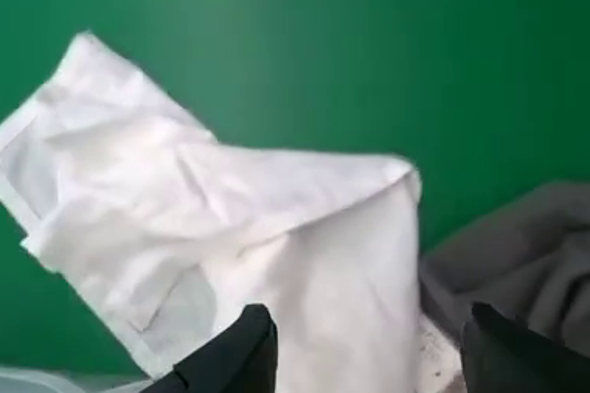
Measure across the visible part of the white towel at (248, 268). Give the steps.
True size ≈ 20.0 cm
Edge pixels: (138, 364), (379, 156)
Size in the image = √((379 - 138)² + (364 - 156)²) = 318 px
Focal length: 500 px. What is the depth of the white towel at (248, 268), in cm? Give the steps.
Depth = focal length · true size / size in the image = 500 · 20.0 / 318 = 31.4 cm
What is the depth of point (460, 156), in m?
0.324
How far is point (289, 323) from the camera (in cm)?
29.7
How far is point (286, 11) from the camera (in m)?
0.337
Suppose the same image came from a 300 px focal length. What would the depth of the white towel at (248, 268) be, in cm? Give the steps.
Depth = focal length · true size / size in the image = 300 · 20.0 / 318 = 18.9 cm
